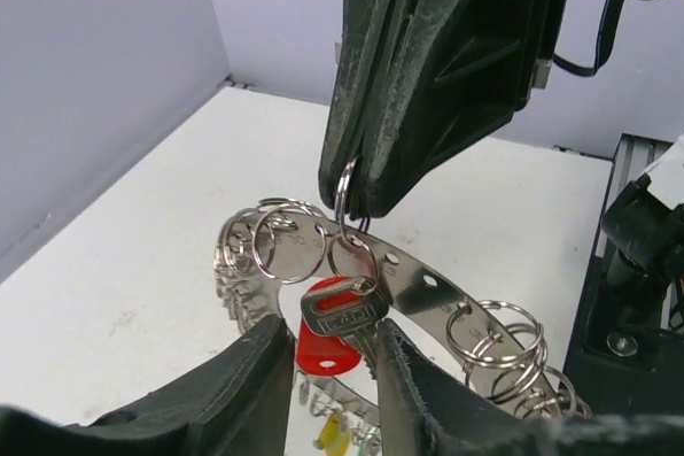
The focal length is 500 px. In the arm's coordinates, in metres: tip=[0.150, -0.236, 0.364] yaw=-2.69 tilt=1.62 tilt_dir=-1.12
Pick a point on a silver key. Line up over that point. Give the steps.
Silver key: at (346, 315)
Where the gripper would land: (330, 325)
Error right in the picture ≈ 0.005 m
Error up in the picture ≈ -0.005 m (as if seen from straight overhead; perspective puts the point's pixel above the landing spot)
Picture right, in the arm's axes = (cos(yaw), sin(yaw)) = (cos(-2.69), sin(-2.69)) = (-0.900, -0.436)
Picture up, in the arm's axes = (-sin(yaw), cos(yaw)) = (0.436, -0.900)
Move = error right × picture right + error up × picture up = 0.005 × (-0.900, -0.436) + (-0.005) × (0.436, -0.900) = (-0.007, 0.002) m
Goal = tip + move = (0.150, -0.236) + (-0.007, 0.002) = (0.143, -0.234) m
Distance to move = √((-0.007)² + 0.002²) = 0.007 m
Lined up already (within 0.02 m)? 0.007 < 0.02, so yes
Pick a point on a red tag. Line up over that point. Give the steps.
Red tag: at (324, 346)
Where the gripper would land: (330, 325)
Error right in the picture ≈ -0.002 m
Error up in the picture ≈ -0.009 m
Picture right, in the arm's axes = (cos(yaw), sin(yaw)) = (cos(-2.69), sin(-2.69)) = (-0.900, -0.436)
Picture up, in the arm's axes = (-sin(yaw), cos(yaw)) = (0.436, -0.900)
Move = error right × picture right + error up × picture up = -0.002 × (-0.900, -0.436) + (-0.009) × (0.436, -0.900) = (-0.002, 0.009) m
Goal = tip + move = (0.150, -0.236) + (-0.002, 0.009) = (0.148, -0.227) m
Distance to move = √((-0.002)² + 0.009²) = 0.009 m
Lined up already (within 0.02 m)? 0.009 < 0.02, so yes
